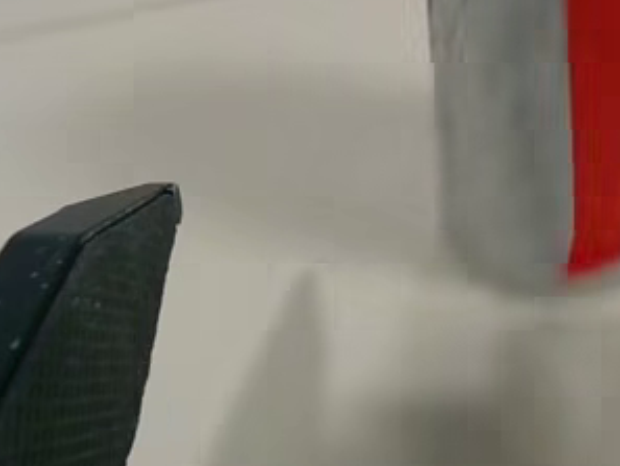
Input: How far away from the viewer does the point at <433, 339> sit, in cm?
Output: 15.4 centimeters
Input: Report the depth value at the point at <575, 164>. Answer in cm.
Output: 12.9 centimeters
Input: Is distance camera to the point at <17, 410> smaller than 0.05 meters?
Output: no
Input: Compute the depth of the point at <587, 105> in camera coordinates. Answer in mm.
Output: 120 millimeters
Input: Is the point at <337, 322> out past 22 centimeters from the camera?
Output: no
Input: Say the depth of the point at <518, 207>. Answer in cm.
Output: 14.0 centimeters
